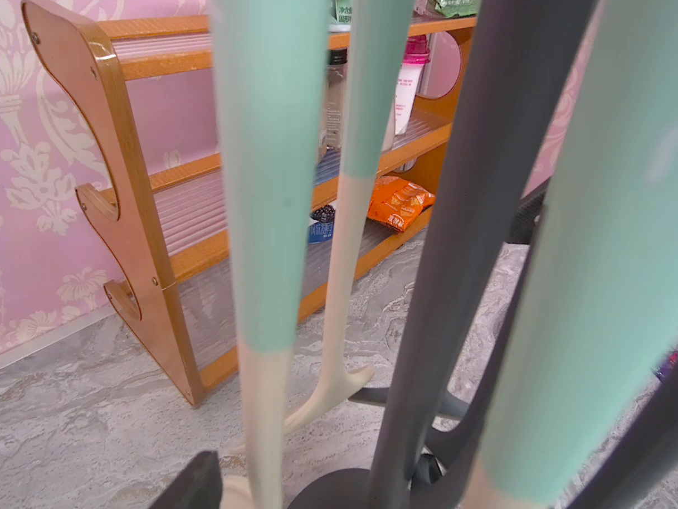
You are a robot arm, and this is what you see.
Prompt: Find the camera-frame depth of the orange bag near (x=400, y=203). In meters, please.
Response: Its depth is about 0.598m.

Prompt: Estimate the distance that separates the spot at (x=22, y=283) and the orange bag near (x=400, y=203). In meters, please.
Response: About 0.485m.

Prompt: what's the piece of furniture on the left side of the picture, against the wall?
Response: it's a wooden shelf rack with curvy side panels.

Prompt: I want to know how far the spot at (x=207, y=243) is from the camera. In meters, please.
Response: Its depth is about 0.308m.

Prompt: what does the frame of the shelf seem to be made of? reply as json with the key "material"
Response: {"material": "wood"}

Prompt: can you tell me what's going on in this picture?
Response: several mint-and-cream and dark grey handles stand close to the camera, with a wooden shelf of packaged items behind them against a pink patterned wall.

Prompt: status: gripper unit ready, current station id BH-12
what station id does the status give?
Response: it's BH-12

